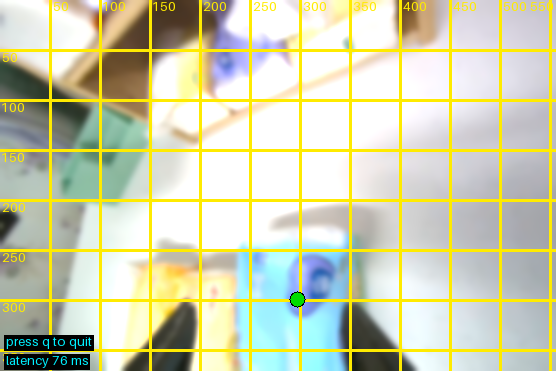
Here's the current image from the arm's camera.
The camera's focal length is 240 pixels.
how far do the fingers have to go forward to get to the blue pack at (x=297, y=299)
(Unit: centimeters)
~6.4 cm.

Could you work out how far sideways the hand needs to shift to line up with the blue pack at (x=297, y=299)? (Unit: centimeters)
2.6 cm to the right.

